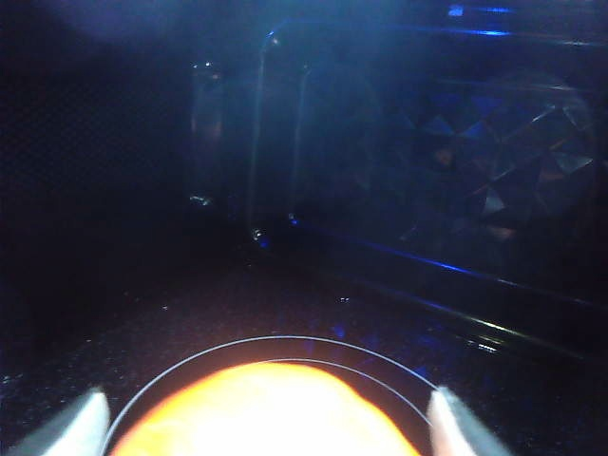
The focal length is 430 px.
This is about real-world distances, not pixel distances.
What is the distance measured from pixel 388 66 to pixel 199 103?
0.449 feet

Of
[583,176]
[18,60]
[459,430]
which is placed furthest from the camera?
[583,176]

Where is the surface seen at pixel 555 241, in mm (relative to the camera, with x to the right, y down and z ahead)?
(163, 10, 289)

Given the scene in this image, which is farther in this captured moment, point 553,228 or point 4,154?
point 553,228

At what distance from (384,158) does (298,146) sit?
0.236 ft

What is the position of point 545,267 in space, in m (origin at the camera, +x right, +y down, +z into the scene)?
(0.160, 0.028, 0.294)

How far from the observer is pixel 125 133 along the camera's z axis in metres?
0.262

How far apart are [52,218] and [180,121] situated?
109mm

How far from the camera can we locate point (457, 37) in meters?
0.282

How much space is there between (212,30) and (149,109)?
77 mm

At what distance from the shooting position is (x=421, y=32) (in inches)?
11.40

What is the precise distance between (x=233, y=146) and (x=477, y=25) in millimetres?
190

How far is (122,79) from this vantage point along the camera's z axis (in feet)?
0.825

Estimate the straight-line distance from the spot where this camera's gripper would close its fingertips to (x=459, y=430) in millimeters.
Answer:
40

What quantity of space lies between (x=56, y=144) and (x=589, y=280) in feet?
1.079

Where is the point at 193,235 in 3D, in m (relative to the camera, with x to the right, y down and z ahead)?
(-0.089, 0.007, 0.330)

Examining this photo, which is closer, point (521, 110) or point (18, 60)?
point (18, 60)

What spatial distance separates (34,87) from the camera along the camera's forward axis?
21.0cm

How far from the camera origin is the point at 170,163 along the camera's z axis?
0.300 metres

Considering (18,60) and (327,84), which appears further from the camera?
(327,84)

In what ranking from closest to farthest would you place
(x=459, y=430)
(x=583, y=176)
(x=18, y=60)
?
(x=459, y=430) < (x=18, y=60) < (x=583, y=176)

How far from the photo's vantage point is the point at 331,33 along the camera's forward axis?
1.039ft

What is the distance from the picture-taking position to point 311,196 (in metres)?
0.363

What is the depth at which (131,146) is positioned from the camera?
0.268m

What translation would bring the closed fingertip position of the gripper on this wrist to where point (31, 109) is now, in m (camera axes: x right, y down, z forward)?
(-0.126, -0.094, 0.114)

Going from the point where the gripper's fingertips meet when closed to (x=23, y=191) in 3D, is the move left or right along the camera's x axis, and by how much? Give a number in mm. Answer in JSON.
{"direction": "left", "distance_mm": 132}
